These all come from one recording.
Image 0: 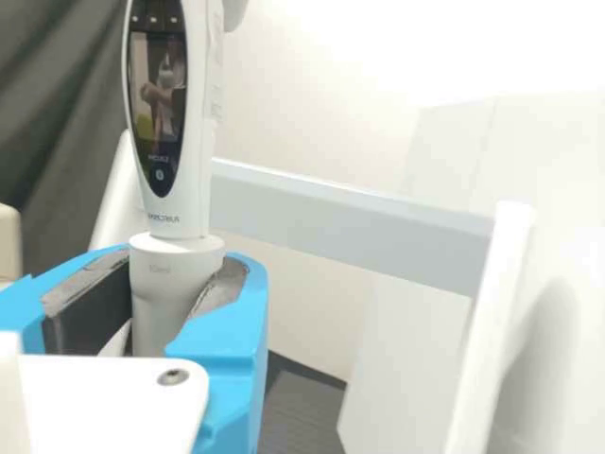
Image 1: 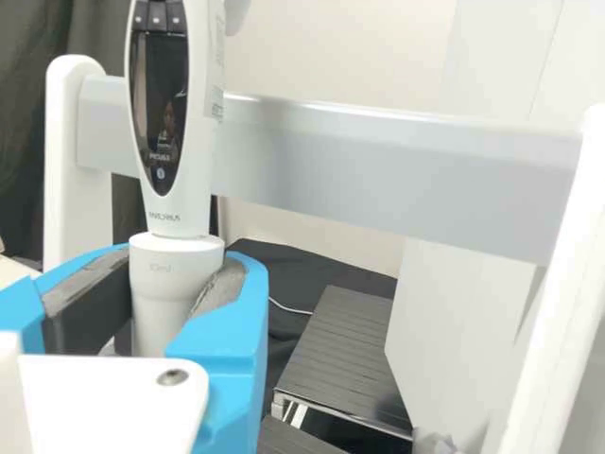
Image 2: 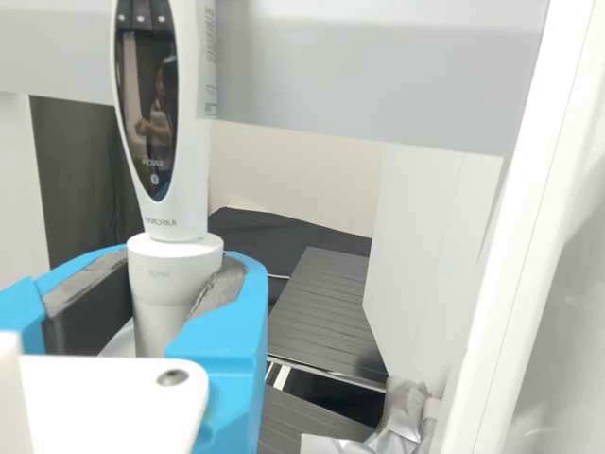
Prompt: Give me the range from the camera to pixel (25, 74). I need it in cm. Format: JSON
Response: {"result_cm": 20.6}

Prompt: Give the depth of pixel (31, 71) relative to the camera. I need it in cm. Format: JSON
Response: {"result_cm": 20.3}

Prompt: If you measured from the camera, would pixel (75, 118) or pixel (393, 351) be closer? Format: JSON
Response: {"result": "pixel (393, 351)"}

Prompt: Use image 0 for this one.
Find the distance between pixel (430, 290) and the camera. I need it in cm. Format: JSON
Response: {"result_cm": 40.2}

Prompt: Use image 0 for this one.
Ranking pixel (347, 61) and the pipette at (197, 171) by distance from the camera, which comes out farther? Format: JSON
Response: {"result": "pixel (347, 61)"}

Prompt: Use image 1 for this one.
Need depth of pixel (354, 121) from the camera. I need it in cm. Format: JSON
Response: {"result_cm": 18.1}

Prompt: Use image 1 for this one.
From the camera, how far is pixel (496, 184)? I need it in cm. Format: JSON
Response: {"result_cm": 16.4}

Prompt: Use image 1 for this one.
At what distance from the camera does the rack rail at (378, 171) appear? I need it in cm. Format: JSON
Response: {"result_cm": 18.0}

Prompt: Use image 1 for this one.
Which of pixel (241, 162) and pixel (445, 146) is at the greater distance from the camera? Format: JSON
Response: {"result": "pixel (241, 162)"}

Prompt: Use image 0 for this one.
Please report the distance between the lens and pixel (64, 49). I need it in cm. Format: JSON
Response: {"result_cm": 90.0}

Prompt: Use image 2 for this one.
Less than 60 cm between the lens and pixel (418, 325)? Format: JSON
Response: {"result": true}

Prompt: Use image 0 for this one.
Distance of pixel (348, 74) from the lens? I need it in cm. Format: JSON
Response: {"result_cm": 107.2}

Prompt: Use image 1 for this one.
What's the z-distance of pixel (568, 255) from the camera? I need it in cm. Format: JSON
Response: {"result_cm": 15.5}

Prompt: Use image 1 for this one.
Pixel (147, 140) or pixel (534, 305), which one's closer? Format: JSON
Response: {"result": "pixel (147, 140)"}

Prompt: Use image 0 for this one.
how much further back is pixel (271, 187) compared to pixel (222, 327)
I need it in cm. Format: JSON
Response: {"result_cm": 20.7}

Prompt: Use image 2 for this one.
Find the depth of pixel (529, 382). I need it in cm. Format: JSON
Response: {"result_cm": 22.3}

